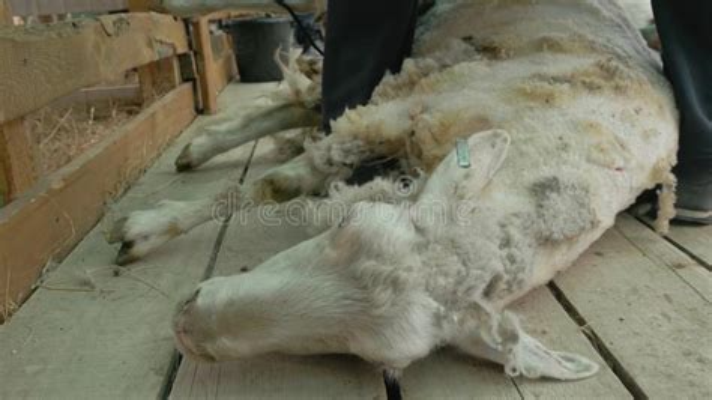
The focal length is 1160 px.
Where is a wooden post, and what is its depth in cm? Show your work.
Location: (205, 63)
Opposite edges: (200, 17), (211, 113)
Span in the image = √((211 - 200)² + (113 - 17)²) = 97 px
True span ≈ 33.2 cm
Distance = focal length · true span / span in the image = 1160 · 33.2 / 97 = 397.0 cm
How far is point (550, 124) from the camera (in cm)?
230.0
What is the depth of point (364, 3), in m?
2.646
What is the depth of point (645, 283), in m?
2.376
